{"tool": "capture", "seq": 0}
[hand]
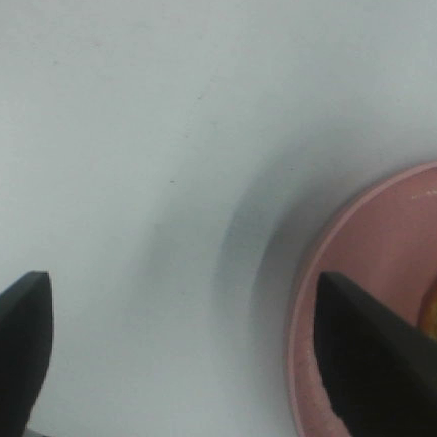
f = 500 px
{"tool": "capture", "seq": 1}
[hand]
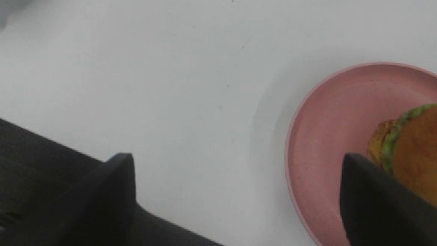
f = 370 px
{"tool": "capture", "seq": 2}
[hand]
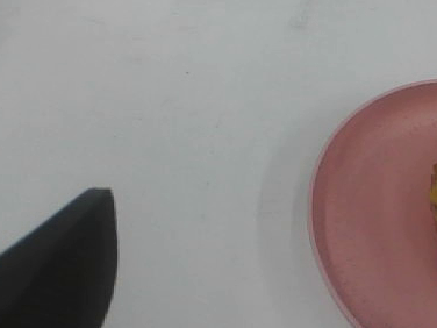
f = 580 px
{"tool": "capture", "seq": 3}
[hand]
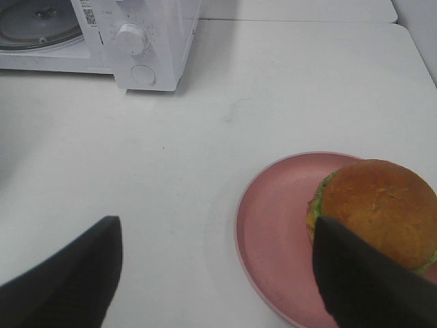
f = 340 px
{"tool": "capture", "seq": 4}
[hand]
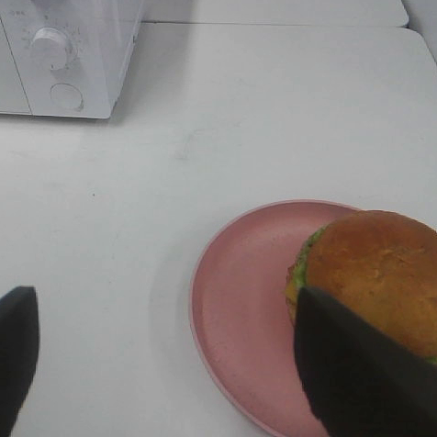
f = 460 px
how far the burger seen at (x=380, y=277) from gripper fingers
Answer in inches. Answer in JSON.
{"estimate_in": 7.9}
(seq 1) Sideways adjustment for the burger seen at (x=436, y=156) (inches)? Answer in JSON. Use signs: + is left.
{"left_in": -5.7}
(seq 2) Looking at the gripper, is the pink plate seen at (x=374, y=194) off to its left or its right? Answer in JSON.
{"estimate": "right"}
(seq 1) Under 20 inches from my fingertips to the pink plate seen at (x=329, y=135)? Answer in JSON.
{"estimate": true}
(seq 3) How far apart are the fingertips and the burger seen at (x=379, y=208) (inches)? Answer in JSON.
{"estimate_in": 7.9}
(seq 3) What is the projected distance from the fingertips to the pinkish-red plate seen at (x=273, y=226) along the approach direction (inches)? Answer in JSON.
{"estimate_in": 8.4}
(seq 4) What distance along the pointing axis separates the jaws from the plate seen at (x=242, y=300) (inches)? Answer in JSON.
{"estimate_in": 8.4}
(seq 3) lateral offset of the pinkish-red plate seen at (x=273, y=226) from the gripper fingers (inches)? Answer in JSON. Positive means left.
{"left_in": -2.5}
